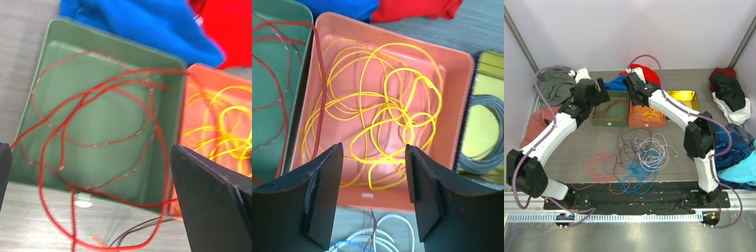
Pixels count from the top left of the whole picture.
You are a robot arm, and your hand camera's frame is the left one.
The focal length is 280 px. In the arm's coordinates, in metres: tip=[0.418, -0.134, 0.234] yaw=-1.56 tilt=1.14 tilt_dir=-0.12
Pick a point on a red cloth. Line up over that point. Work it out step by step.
Red cloth: pixel (231, 3)
Going straight down, the gripper lands at: (47, 172)
Gap right in the image ≈ 0.248 m
Gap up in the image ≈ 0.235 m
Image right, in the arm's axes = (cos(yaw), sin(yaw)) = (cos(-1.56), sin(-1.56)) = (0.011, -1.000)
Image up, in the arm's axes = (-sin(yaw), cos(yaw)) = (1.000, 0.011)
Move = gap right × image right + gap up × image up = 0.248 × (0.011, -1.000) + 0.235 × (1.000, 0.011) = (0.238, -0.245) m
New position = tip + move = (0.418, -0.134) + (0.238, -0.245) = (0.656, -0.379) m
Distance to move = √(0.238² + (-0.245)²) = 0.342 m
Lined up before moving (within 0.02 m)? 0.342 ≥ 0.02, so no
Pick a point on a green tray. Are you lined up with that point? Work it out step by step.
Green tray: pixel (114, 46)
Going straight down, the gripper lands at: (47, 172)
Gap right in the image ≈ 0.076 m
Gap up in the image ≈ 0.158 m
Image right, in the arm's axes = (cos(yaw), sin(yaw)) = (cos(-1.56), sin(-1.56)) = (0.011, -1.000)
Image up, in the arm's axes = (-sin(yaw), cos(yaw)) = (1.000, 0.011)
Move = gap right × image right + gap up × image up = 0.076 × (0.011, -1.000) + 0.158 × (1.000, 0.011) = (0.159, -0.074) m
New position = tip + move = (0.418, -0.134) + (0.159, -0.074) = (0.577, -0.208) m
Distance to move = √(0.159² + (-0.074)²) = 0.175 m
Lined up (within 0.02 m)? 0.175 ≥ 0.02, so no
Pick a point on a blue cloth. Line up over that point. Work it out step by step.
Blue cloth: pixel (138, 11)
Going straight down, the gripper lands at: (47, 172)
Gap right in the image ≈ 0.103 m
Gap up in the image ≈ 0.202 m
Image right, in the arm's axes = (cos(yaw), sin(yaw)) = (cos(-1.56), sin(-1.56)) = (0.011, -1.000)
Image up, in the arm's axes = (-sin(yaw), cos(yaw)) = (1.000, 0.011)
Move = gap right × image right + gap up × image up = 0.103 × (0.011, -1.000) + 0.202 × (1.000, 0.011) = (0.203, -0.101) m
New position = tip + move = (0.418, -0.134) + (0.203, -0.101) = (0.621, -0.235) m
Distance to move = √(0.203² + (-0.101)²) = 0.227 m
Lined up before moving (within 0.02 m)? 0.227 ≥ 0.02, so no
